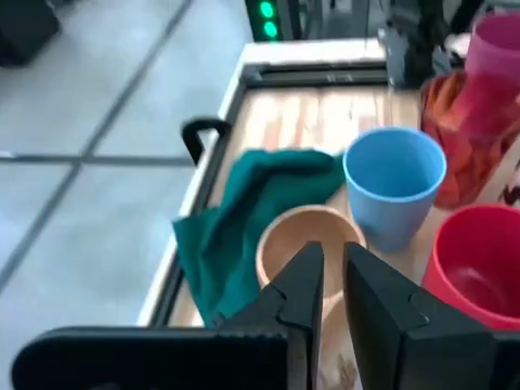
Q: how far are the fingertips from the red cup at column 499, row 274? A rough figure will do.
around 24cm

Which way must you shift to be aligned with the green cloth at column 280, row 180: left or right?
left

I need the approach-axis distance from the fingertips to the green cloth at column 280, row 180. A rough figure will do.
around 41cm

